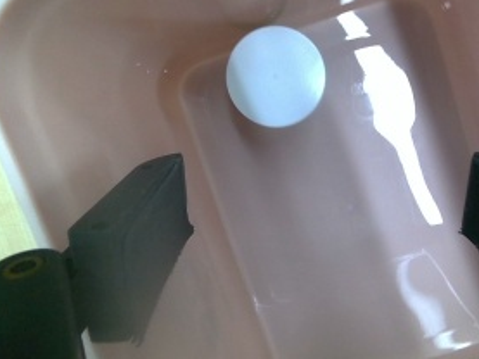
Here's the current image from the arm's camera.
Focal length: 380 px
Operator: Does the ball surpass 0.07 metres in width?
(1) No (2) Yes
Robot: 1
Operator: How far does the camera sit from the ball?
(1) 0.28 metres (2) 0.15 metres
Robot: 2
